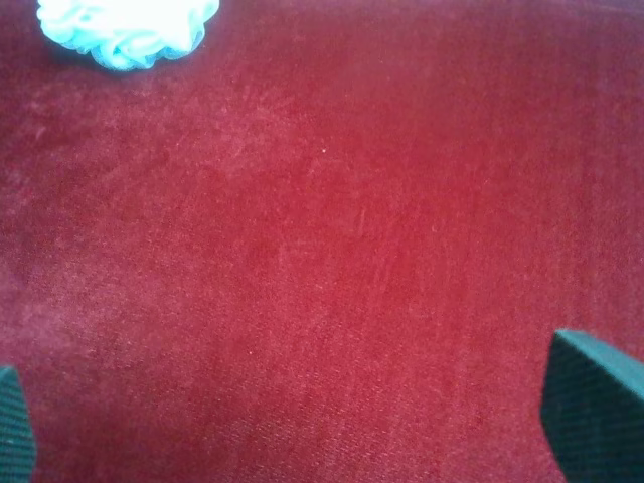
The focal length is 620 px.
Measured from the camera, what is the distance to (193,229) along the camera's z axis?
0.442m

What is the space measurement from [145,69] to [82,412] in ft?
0.980

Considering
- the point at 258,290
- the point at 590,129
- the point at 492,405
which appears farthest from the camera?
the point at 590,129

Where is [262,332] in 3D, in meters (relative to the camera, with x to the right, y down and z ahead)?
(-0.043, 0.050, 0.397)

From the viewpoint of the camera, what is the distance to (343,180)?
46.5 cm

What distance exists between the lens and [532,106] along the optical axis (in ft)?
1.658

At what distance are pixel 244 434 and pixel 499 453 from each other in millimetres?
147

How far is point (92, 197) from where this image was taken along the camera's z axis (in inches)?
18.04

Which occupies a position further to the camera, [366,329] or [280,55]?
[280,55]

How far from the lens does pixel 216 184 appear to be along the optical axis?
464mm

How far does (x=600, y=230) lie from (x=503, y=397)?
0.149 meters

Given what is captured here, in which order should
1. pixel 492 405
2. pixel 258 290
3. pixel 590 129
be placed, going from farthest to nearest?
1. pixel 590 129
2. pixel 258 290
3. pixel 492 405

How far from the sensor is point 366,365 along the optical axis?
384 mm

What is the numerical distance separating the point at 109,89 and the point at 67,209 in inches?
4.95

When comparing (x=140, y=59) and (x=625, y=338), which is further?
(x=140, y=59)

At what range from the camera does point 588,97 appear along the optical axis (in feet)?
1.677

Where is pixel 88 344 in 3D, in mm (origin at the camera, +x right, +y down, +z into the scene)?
(-152, 57, 394)

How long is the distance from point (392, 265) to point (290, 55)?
0.229 metres

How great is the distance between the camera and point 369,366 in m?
0.384

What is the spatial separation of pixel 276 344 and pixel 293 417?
4.8 centimetres

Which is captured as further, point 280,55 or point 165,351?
point 280,55

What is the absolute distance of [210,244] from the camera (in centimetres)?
43.5

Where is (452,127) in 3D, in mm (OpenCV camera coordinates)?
(99, -101, 494)
